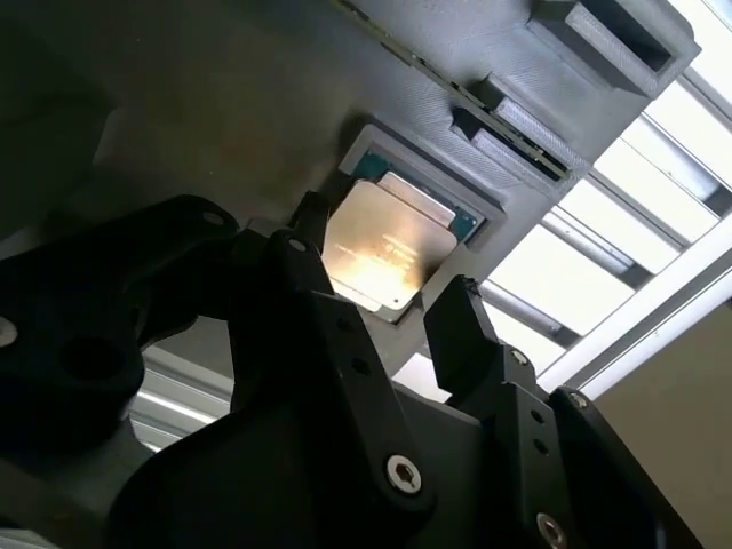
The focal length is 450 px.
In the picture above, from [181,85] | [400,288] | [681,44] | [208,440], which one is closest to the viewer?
[208,440]

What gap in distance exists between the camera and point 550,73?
5.44 inches

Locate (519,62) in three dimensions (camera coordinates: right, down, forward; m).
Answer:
(0.047, -0.064, 0.137)

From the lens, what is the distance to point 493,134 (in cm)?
12.6

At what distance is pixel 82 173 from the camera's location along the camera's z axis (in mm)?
151

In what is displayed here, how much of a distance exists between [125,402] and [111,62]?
0.119 meters

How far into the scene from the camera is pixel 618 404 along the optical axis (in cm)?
27.2

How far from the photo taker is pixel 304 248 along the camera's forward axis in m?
0.110

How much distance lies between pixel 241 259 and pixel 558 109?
110mm

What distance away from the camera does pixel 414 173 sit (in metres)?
0.142

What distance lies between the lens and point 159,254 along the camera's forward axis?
8.7 cm

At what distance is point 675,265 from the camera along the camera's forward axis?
187 millimetres

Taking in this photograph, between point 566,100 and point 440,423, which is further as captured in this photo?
point 566,100

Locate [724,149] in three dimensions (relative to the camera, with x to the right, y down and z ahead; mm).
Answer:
(129, -45, 161)

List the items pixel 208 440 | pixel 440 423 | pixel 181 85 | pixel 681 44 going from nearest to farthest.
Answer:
1. pixel 208 440
2. pixel 440 423
3. pixel 681 44
4. pixel 181 85

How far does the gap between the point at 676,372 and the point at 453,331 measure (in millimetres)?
200

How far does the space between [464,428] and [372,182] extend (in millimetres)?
82

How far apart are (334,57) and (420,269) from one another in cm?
7.4

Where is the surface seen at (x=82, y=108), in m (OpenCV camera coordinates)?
(-0.087, -0.051, 0.138)

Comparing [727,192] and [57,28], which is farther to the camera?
[727,192]

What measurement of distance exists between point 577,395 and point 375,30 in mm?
115

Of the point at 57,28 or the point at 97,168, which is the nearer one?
the point at 57,28

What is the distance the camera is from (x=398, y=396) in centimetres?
8.6
